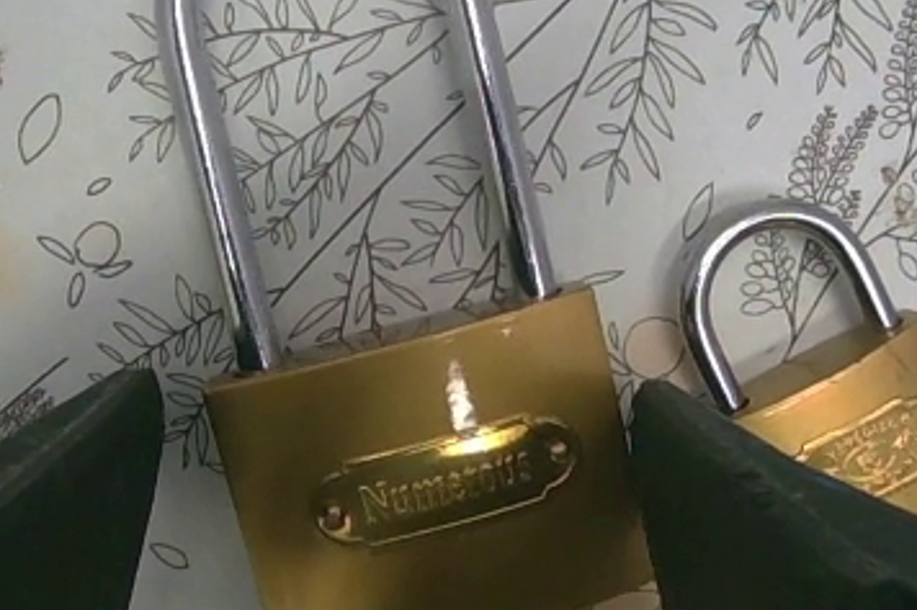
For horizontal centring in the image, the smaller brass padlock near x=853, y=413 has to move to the left.
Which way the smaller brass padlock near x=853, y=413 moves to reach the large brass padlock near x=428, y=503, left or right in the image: left.
